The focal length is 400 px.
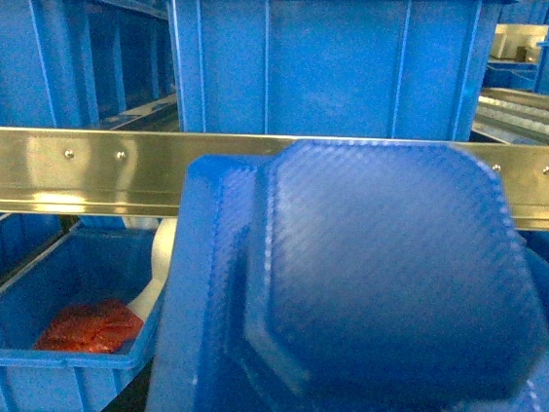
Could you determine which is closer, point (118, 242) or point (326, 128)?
point (326, 128)

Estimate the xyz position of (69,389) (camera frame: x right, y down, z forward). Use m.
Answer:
(-0.350, 0.314, 0.668)

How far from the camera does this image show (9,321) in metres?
0.821

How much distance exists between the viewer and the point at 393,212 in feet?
0.214

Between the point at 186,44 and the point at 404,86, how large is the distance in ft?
0.723

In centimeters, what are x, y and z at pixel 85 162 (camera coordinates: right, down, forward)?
(-19.3, -4.5, 40.4)

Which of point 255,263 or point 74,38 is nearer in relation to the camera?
point 255,263

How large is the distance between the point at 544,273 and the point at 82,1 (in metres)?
1.121

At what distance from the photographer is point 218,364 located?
0.215 feet

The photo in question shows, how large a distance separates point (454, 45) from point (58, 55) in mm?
395

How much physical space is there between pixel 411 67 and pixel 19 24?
386mm

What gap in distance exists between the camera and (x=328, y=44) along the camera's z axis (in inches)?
15.18

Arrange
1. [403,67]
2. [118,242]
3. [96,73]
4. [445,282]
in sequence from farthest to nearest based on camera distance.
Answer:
[118,242] → [96,73] → [403,67] → [445,282]

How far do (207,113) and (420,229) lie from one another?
14.81 inches

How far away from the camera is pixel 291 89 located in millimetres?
404

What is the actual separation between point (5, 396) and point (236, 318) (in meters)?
0.801

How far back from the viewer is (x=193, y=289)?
0.073m

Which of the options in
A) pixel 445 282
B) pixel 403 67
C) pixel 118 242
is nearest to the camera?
pixel 445 282

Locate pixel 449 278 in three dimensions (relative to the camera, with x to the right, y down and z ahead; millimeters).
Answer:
(27, 11, 60)

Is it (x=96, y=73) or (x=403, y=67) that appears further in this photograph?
(x=96, y=73)

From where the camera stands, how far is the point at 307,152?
71 millimetres

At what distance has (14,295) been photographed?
32.75 inches

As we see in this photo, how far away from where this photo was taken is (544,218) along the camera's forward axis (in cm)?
44.4
